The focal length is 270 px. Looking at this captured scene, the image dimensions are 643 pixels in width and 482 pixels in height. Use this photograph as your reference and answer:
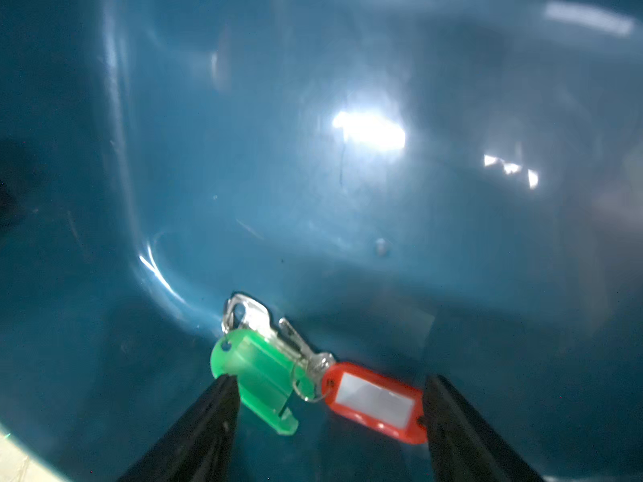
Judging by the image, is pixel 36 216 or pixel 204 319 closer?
pixel 36 216

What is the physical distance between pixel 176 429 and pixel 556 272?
11.7cm

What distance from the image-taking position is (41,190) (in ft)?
0.286

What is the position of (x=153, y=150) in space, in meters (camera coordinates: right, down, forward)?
(-0.064, -0.032, 0.105)

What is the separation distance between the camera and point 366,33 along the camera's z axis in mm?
73

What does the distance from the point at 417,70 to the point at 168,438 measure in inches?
4.33

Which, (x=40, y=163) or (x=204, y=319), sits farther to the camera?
(x=204, y=319)

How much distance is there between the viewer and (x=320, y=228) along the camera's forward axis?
104 mm

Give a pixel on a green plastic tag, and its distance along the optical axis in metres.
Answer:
(252, 372), 0.108 metres

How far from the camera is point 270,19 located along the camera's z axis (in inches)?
3.09

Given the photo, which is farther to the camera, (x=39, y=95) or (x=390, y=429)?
(x=390, y=429)

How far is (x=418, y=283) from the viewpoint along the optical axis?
9.9 centimetres

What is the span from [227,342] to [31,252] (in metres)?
0.069

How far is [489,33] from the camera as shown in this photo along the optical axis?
0.066 meters

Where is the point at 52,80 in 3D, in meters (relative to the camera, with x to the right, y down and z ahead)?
(-0.080, -0.044, 0.082)

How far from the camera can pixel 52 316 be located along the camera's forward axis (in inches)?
3.75

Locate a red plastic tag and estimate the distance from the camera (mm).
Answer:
(375, 400), 107 mm

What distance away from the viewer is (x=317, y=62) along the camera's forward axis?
80 millimetres

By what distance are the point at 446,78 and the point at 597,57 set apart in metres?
0.033
